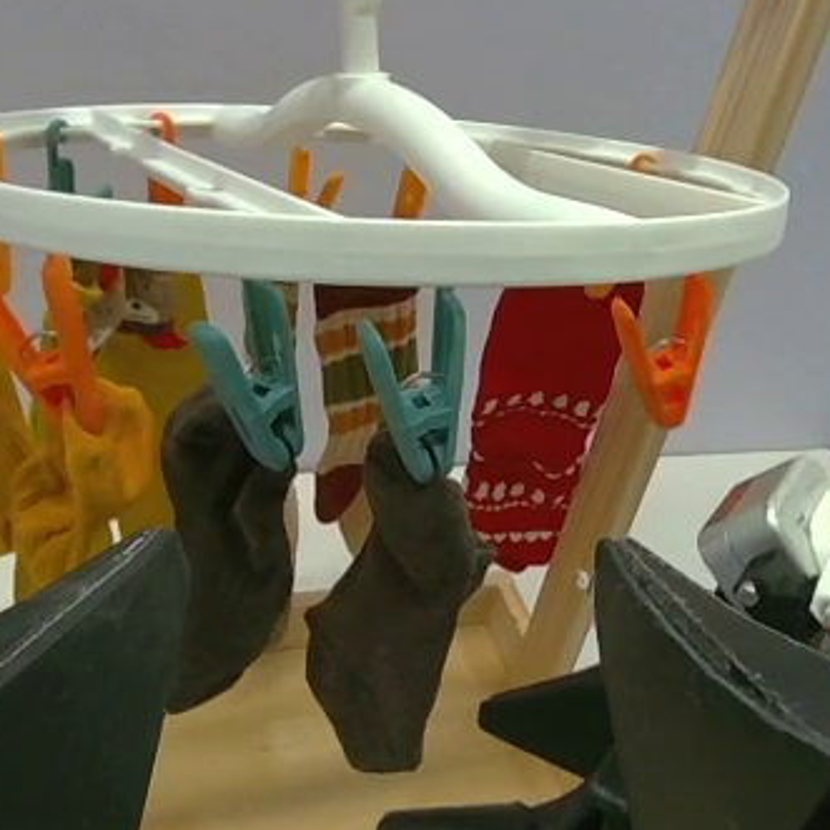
Input: Which statement about distance from the camera is false: the teal clip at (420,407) is nearer or the red sock at (550,357) is nearer?
Output: the red sock is nearer
Input: If this photo were rotated 180 degrees, which would then sit nearer the top edge, the brown sock at (382,630) or the red sock at (550,357)?
Output: the brown sock
Input: Without any mirroring error, which side of the gripper does the red sock at (550,357) show up on in the camera image, left or right?
Output: right
Input: Suppose both were swapped for identical balls at the same spots. Which ball would appear larger, the red sock at (550,357) or the brown sock at (382,630)?
Output: the brown sock
Input: In the camera's view, which direction should the gripper travel to get farther from the red sock at (550,357), right or left?
Output: left
